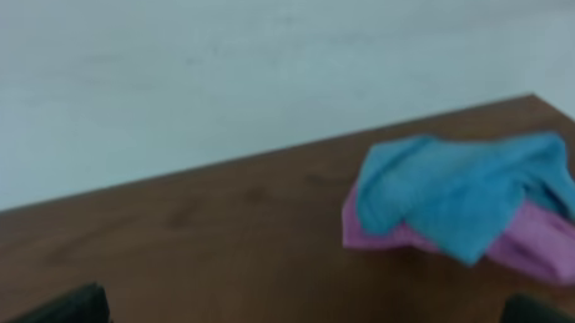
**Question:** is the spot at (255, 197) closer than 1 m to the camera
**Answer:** yes

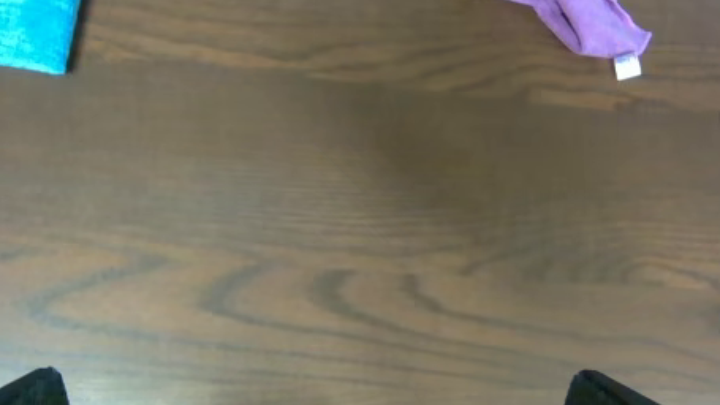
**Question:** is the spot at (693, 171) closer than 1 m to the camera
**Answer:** yes

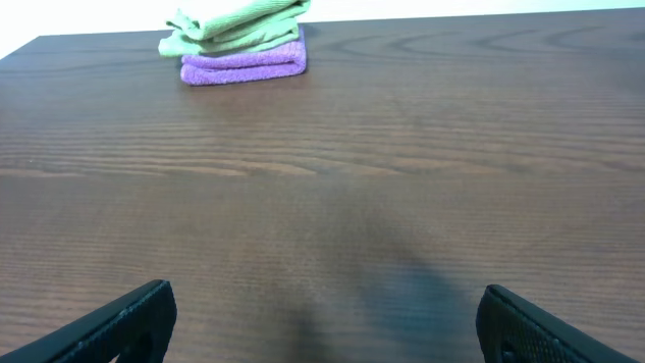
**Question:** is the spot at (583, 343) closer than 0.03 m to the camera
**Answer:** no

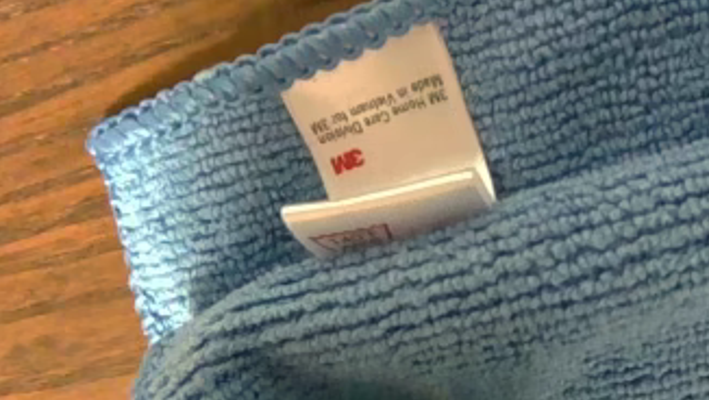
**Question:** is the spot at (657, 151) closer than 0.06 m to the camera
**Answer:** no

